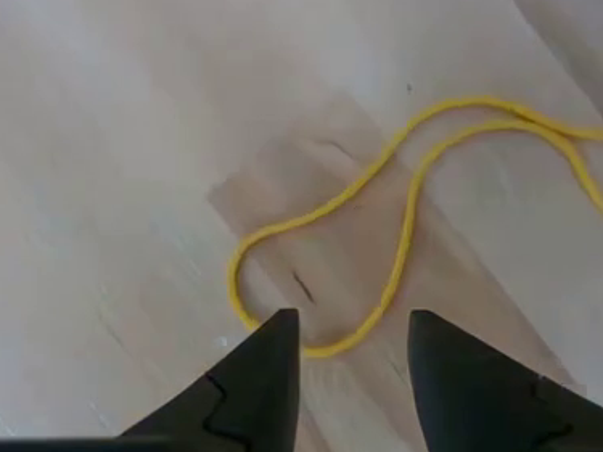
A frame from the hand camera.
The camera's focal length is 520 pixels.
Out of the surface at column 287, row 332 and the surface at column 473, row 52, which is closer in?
The surface at column 287, row 332

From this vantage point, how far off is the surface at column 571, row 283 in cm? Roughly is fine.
Approx. 12 centimetres

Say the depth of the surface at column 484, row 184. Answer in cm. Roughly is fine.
Approx. 13 centimetres

